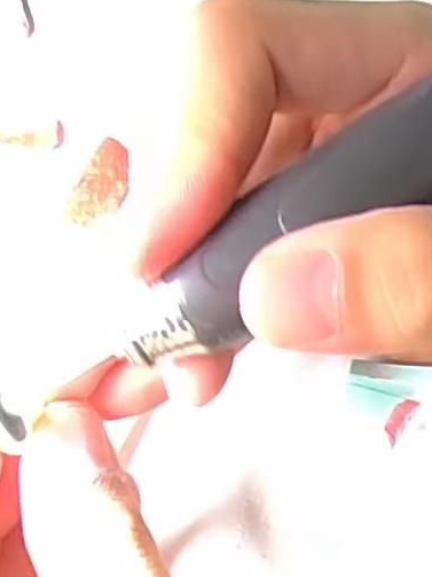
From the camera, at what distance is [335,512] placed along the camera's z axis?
0.187 m

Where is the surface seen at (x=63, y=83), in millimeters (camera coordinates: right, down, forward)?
(-48, -66, 264)

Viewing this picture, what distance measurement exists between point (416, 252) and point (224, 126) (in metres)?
0.039

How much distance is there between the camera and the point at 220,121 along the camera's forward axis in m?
0.131

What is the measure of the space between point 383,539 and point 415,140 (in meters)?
0.096

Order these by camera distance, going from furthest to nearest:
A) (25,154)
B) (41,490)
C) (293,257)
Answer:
(25,154) > (41,490) > (293,257)

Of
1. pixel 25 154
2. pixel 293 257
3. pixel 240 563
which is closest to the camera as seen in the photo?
pixel 293 257

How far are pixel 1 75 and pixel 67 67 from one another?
21 millimetres

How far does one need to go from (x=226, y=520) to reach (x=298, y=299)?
0.309ft

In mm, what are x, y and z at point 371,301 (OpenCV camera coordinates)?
(24, 2, 117)

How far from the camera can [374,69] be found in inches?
5.56

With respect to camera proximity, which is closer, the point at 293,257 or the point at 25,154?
the point at 293,257

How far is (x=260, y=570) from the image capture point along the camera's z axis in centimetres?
18.8

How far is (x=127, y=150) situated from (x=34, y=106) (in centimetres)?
3.5

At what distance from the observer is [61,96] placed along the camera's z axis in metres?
0.261

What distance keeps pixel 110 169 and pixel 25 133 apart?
3.2cm

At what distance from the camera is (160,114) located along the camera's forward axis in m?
0.251

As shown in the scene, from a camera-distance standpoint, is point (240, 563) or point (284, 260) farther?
point (240, 563)

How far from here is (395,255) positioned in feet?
0.378

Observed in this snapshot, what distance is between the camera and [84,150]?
0.252m

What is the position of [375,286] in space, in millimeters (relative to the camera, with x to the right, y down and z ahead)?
(24, 0, 117)

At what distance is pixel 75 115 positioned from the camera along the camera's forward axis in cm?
25.7

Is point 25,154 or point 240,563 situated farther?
point 25,154
